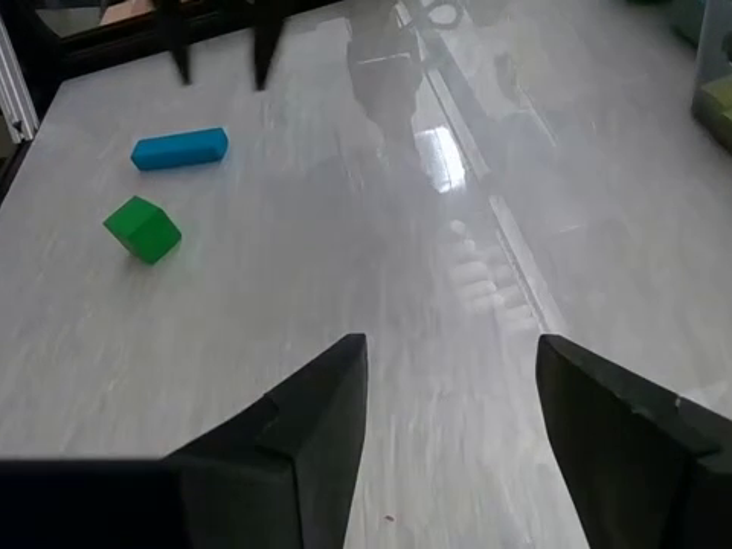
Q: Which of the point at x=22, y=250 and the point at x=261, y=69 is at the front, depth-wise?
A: the point at x=261, y=69
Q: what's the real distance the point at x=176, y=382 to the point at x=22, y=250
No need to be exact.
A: around 22 centimeters
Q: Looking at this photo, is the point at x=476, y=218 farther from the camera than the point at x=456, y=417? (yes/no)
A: yes
